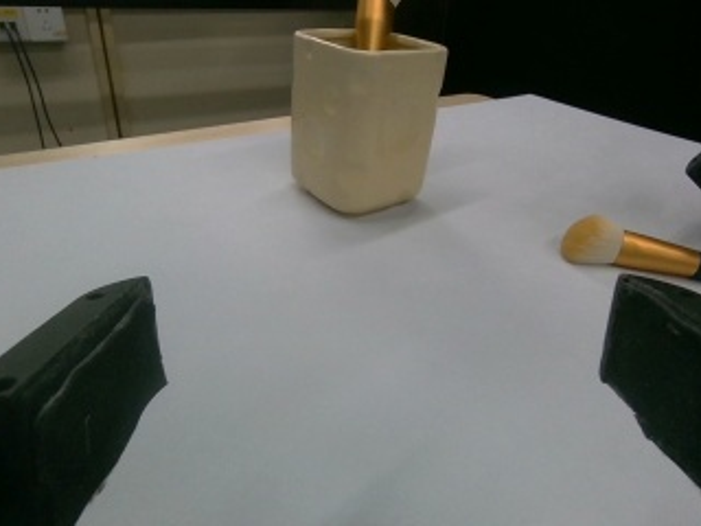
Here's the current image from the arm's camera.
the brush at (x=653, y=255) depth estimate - 29 cm.
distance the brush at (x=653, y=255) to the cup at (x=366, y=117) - 19 cm.
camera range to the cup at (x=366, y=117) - 29 cm.
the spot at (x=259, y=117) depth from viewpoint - 169 cm.
